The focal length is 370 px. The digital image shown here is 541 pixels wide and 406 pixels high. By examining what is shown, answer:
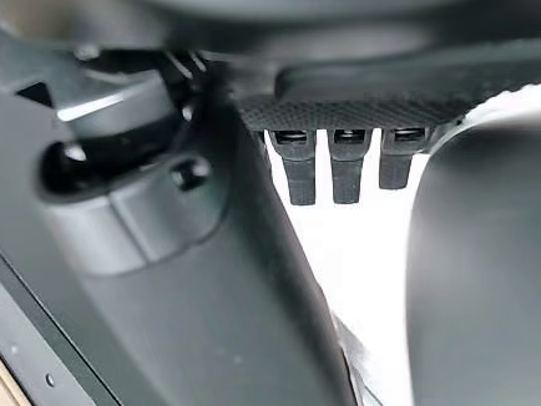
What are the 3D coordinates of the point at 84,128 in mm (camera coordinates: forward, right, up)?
(56, -26, 10)

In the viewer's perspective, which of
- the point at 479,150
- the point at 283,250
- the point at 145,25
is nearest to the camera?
the point at 145,25

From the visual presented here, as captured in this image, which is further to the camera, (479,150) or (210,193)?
(479,150)

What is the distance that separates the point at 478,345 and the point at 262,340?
4.6 cm

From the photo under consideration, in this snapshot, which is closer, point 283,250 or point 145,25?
point 145,25

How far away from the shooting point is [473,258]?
0.081 m

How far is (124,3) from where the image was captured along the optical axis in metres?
0.046

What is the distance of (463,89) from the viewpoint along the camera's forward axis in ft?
0.218

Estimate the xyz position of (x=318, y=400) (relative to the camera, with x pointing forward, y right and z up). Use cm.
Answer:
(8.1, 1.1, -4.5)

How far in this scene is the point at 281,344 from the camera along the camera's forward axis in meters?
0.070

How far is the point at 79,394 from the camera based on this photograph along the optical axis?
0.337 meters

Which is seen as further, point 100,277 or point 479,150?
point 479,150

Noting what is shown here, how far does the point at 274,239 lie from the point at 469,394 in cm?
5.4

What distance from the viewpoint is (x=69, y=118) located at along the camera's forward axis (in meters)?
0.056

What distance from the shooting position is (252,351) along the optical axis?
6.8 centimetres

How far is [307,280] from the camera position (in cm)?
7.7

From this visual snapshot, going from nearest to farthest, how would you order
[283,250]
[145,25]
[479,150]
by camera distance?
[145,25] < [283,250] < [479,150]

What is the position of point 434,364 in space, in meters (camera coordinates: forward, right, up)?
(0.097, 0.045, -0.044)

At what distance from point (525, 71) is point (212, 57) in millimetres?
49

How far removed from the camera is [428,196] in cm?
10.0

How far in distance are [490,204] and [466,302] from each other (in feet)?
0.081

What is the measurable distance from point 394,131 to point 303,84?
0.070 metres

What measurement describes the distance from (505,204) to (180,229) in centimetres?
7.3
